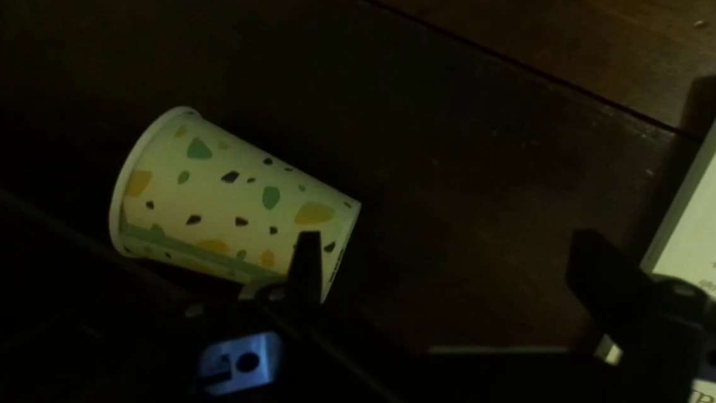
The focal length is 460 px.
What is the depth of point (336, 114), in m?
0.27
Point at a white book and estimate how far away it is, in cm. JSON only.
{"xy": [705, 250], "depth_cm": 22.0}
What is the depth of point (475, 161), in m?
0.26
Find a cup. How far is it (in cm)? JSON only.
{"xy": [216, 204], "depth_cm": 21.9}
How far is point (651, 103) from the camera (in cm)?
23.4
